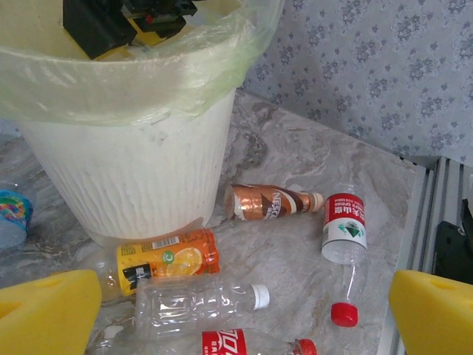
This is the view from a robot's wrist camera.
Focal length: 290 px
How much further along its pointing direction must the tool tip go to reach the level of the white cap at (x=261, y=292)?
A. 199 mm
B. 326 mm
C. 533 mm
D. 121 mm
A
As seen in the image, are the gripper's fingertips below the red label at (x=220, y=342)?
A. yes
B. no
B
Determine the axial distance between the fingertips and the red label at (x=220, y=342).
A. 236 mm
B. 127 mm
B
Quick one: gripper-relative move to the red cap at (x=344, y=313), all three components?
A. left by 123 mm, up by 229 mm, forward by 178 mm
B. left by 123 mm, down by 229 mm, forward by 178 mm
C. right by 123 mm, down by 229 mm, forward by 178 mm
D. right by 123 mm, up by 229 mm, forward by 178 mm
C
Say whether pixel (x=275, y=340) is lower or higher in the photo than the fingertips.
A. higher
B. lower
B
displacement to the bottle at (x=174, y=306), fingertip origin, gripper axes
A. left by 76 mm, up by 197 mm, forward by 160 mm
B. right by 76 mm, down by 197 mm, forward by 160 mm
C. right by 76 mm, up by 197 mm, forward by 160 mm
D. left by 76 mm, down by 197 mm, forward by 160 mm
D
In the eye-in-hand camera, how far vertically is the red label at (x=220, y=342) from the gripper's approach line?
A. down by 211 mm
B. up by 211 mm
A
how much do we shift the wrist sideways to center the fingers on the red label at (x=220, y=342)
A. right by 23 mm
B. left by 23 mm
B
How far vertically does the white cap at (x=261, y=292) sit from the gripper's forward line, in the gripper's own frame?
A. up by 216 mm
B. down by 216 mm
B
